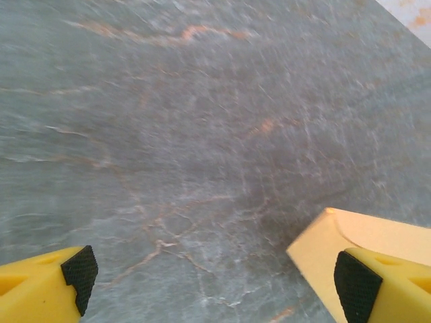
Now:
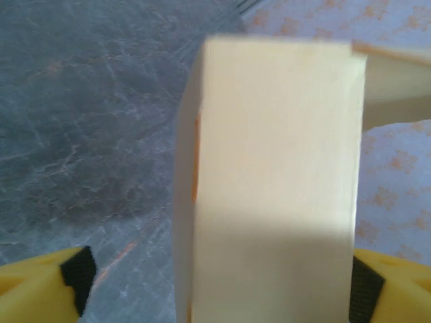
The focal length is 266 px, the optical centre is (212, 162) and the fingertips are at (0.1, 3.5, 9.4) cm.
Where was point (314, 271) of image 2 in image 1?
out of view
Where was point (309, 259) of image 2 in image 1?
out of view
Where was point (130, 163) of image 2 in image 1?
[306, 226]
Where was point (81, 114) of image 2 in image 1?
[277, 170]
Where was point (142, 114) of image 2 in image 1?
[325, 178]
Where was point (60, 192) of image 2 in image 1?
[248, 237]
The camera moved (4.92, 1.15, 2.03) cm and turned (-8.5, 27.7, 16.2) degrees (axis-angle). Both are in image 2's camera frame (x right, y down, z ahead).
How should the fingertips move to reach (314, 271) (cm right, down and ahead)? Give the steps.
Same point in image 1: out of view, so can't triangulate
Depth by eye ~ 7.4 cm
Right of the camera = (x - centre x) * depth / focal length = (314 - 212) * 7.4 / 266 = 2.8 cm
Down from the camera = (y - centre y) * depth / focal length = (271 - 162) * 7.4 / 266 = 3.0 cm
From the fingertips = (right, down, depth) - fingertips = (2.8, 3.0, 7.4) - (0.1, 3.5, 9.4) = (2.7, -0.5, -2.0) cm
Between the fingers? maybe
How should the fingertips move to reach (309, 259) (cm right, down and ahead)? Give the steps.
Same point in image 1: out of view, so can't triangulate
Depth by eye ~ 7.4 cm
Right of the camera = (x - centre x) * depth / focal length = (309 - 212) * 7.4 / 266 = 2.7 cm
Down from the camera = (y - centre y) * depth / focal length = (259 - 162) * 7.4 / 266 = 2.7 cm
From the fingertips = (right, down, depth) - fingertips = (2.7, 2.7, 7.4) - (0.1, 3.5, 9.4) = (2.6, -0.8, -2.0) cm
Between the fingers? maybe
